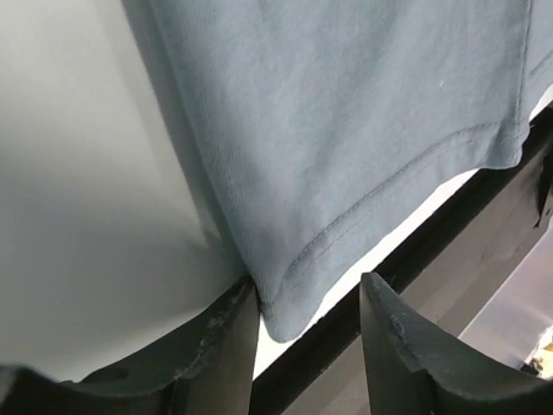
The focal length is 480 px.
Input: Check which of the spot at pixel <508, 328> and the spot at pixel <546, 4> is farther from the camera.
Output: spot at pixel <508, 328>
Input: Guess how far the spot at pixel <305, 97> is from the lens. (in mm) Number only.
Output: 123
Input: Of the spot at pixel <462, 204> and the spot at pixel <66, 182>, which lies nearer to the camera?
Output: spot at pixel <66, 182>
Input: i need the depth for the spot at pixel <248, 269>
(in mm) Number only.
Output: 140
